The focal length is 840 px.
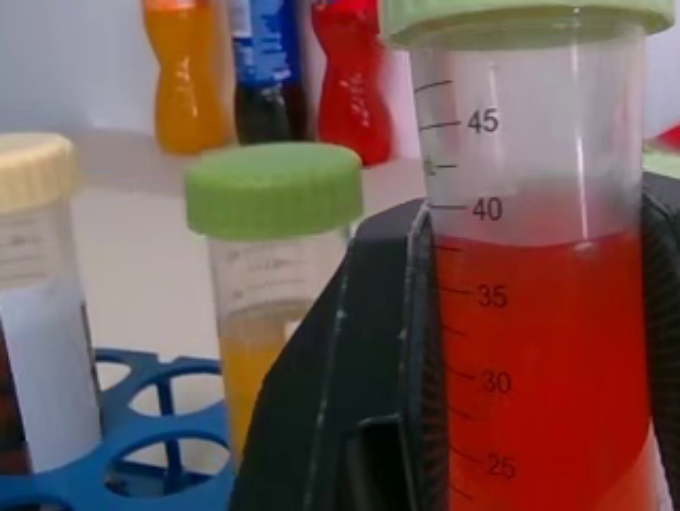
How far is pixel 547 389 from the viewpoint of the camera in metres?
0.089

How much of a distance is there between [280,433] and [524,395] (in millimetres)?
34

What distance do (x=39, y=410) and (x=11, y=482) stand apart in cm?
1.8

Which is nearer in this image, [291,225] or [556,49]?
[556,49]

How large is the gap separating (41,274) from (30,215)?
0.047 ft

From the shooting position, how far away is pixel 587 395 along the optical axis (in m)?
0.089

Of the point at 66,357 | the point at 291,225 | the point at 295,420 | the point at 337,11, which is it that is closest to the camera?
the point at 295,420

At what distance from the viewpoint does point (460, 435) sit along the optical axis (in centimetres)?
9.8

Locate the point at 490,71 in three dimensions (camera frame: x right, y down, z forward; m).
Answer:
(0.015, -0.018, 0.081)

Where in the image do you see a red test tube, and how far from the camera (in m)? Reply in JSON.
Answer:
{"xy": [537, 310], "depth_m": 0.086}

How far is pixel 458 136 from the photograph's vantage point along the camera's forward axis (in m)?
0.086

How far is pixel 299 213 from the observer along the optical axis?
162mm

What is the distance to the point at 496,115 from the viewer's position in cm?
8.2

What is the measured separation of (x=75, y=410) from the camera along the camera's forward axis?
0.211m

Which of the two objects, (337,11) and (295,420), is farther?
(337,11)

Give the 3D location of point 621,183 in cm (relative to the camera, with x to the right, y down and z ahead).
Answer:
(2.9, -0.8, 8.5)

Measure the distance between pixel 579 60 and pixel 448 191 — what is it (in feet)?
0.066

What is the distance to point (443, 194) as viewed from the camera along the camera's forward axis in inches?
3.54
